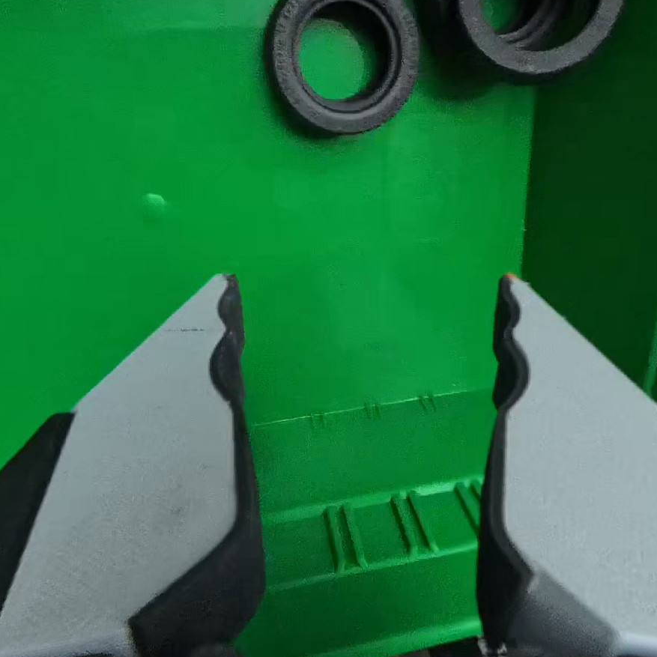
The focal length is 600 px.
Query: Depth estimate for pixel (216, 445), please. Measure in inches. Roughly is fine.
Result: About 3 inches.
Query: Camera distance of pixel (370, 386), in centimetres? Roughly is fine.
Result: About 25 centimetres.
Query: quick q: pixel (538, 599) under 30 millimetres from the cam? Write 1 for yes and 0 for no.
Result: 0
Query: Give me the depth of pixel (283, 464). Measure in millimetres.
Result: About 229 millimetres.
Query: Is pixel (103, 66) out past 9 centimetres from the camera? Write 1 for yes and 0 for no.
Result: 1
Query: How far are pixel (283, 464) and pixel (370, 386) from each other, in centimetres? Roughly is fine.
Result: About 5 centimetres.
